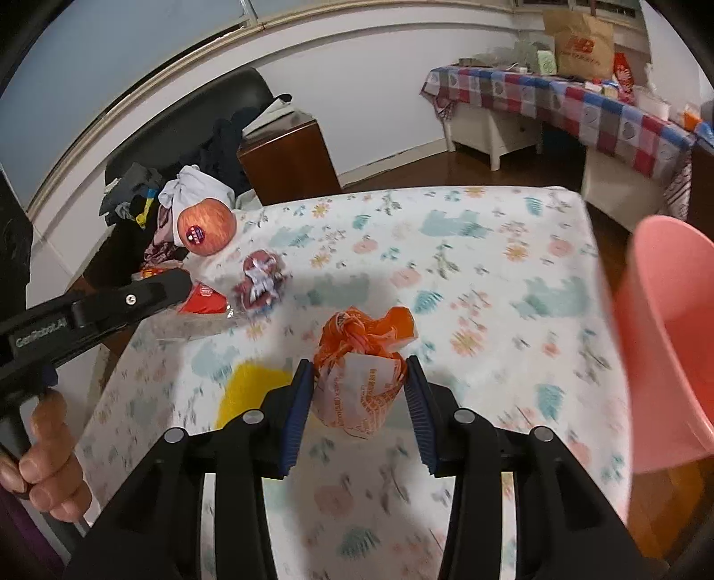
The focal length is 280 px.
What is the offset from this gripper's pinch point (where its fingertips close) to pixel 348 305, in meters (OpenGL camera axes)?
(-0.009, 0.027, -0.091)

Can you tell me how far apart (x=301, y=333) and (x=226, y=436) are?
150 millimetres

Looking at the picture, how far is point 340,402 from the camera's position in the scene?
0.108m

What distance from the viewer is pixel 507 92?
77.2 centimetres

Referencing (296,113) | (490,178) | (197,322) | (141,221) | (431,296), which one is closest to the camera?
(197,322)

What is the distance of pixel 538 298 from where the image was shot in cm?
17.1

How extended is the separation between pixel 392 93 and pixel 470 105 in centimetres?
40.6

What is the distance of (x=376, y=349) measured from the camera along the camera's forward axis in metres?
0.115

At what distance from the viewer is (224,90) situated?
745 millimetres

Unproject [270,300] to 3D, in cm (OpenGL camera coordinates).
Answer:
(-7.4, -0.5, -22.3)

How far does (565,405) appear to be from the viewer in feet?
0.390

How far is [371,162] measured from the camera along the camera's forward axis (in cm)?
138.7

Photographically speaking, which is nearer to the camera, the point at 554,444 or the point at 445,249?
the point at 554,444

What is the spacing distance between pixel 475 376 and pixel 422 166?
146.7 cm

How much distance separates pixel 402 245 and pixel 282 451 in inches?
8.29

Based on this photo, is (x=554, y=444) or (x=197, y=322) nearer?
(x=554, y=444)

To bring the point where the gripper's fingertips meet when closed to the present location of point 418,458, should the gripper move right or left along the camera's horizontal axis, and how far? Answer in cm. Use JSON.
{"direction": "right", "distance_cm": 3.3}

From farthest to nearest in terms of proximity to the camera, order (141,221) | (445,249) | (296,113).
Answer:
(141,221) > (296,113) > (445,249)

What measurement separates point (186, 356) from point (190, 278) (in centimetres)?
14.0

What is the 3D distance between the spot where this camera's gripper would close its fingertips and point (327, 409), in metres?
0.026

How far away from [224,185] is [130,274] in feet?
1.425

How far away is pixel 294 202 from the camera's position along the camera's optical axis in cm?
33.5

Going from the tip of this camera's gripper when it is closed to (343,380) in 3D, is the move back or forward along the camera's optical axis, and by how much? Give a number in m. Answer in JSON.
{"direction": "back", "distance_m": 0.022}

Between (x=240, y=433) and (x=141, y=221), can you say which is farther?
(x=141, y=221)

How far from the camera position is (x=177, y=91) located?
2.363 ft

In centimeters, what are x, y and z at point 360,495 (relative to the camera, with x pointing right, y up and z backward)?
(0.1, -11.4, -12.5)

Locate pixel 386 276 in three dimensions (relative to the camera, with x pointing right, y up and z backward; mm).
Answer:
(24, 15, -229)
